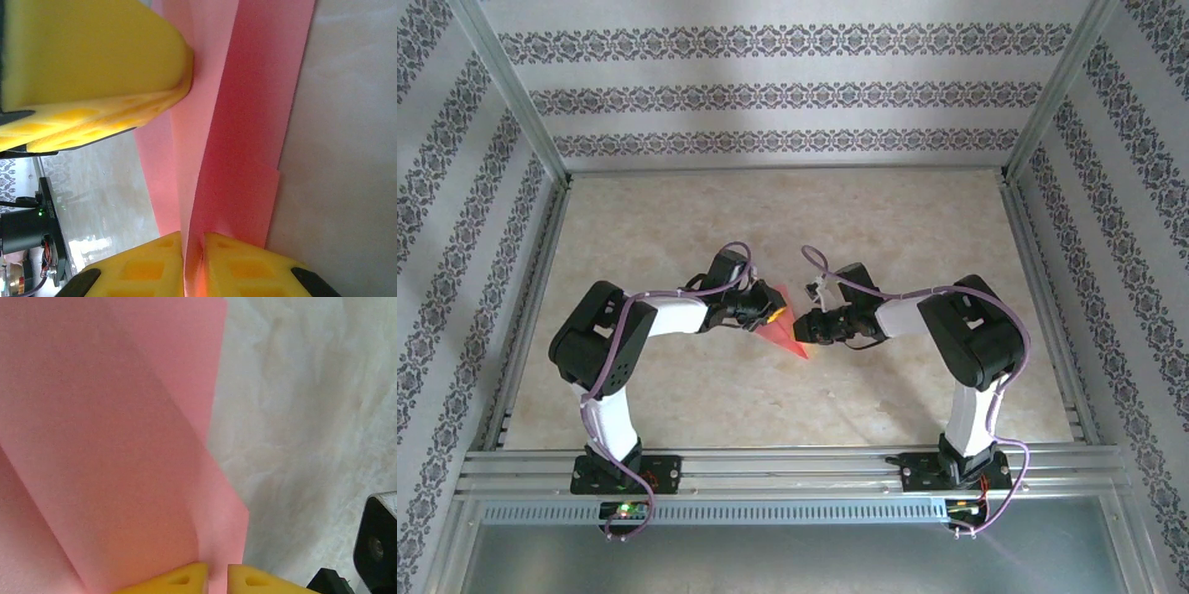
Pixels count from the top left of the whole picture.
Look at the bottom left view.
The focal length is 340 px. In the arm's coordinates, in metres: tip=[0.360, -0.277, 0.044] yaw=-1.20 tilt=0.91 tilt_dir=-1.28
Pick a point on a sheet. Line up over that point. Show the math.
Sheet: at (74, 418)
Going straight down, the gripper lands at: (199, 567)
Offset right in the picture ≈ -0.020 m
Offset up in the picture ≈ 0.050 m
Picture right, in the arm's axes = (cos(yaw), sin(yaw)) = (cos(-1.20), sin(-1.20)) = (0.362, -0.932)
Picture up, in the arm's axes = (-sin(yaw), cos(yaw)) = (0.932, 0.362)
Move = offset right · picture right + offset up · picture up = -0.020 · (0.362, -0.932) + 0.050 · (0.932, 0.362) = (0.039, 0.037) m
Target = tip + move = (0.360, -0.277) + (0.039, 0.037) = (0.399, -0.240) m
Length of the move = √(0.039² + 0.037²) = 0.054 m
Lined up before the move (within 0.02 m)? 0.054 ≥ 0.02, so no
